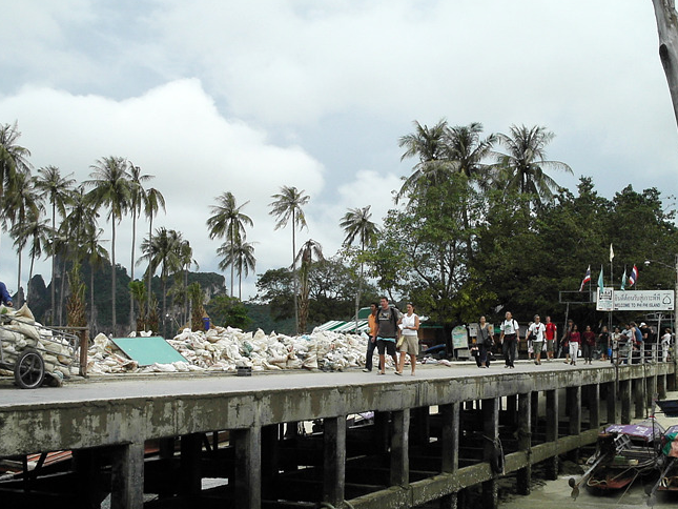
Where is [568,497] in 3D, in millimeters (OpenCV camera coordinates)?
(5095, 5409, 18499)

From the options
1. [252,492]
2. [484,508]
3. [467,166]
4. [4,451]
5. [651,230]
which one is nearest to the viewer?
[4,451]

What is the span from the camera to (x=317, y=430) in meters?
23.7

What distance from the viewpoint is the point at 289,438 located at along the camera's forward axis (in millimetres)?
18733

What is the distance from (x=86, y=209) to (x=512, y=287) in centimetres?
3624

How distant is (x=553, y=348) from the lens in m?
34.3

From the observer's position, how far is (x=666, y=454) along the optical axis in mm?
18526

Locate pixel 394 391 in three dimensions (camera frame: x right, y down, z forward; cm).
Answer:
(86, 211, 1289)

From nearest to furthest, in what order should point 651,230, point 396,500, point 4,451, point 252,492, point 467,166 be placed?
point 4,451, point 252,492, point 396,500, point 651,230, point 467,166

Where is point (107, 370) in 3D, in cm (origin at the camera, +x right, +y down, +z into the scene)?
(-451, 227, 1654)

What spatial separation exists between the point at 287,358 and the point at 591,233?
25071 mm

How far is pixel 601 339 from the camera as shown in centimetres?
4066

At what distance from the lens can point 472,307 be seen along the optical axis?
44.3 metres

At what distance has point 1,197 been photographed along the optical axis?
177 feet

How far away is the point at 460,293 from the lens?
146 ft

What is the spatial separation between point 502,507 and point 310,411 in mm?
8304

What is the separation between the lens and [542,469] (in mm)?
21231

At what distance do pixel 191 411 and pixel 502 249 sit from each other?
3740 centimetres

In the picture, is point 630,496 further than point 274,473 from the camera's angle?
Yes

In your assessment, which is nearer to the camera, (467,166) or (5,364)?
(5,364)

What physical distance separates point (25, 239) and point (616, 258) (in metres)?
46.7

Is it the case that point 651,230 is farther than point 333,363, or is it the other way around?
point 651,230

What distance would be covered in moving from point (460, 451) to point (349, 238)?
5090 cm
